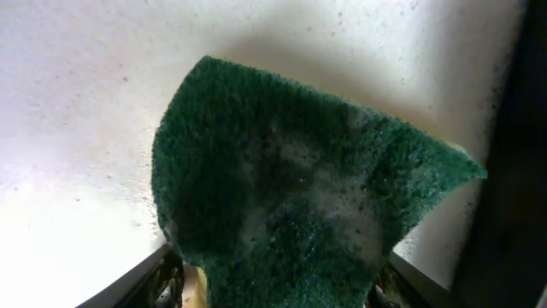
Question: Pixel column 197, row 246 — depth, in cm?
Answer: Close to 7.3 centimeters.

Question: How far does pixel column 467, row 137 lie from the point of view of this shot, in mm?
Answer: Estimated at 86 millimeters.

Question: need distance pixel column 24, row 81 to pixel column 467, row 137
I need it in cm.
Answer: Somewhere around 13.9 centimeters.

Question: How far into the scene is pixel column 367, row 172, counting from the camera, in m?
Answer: 0.068 meters.

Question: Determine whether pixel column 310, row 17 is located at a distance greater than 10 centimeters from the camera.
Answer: no

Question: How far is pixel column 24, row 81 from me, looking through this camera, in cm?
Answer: The depth is 8.5 centimeters.

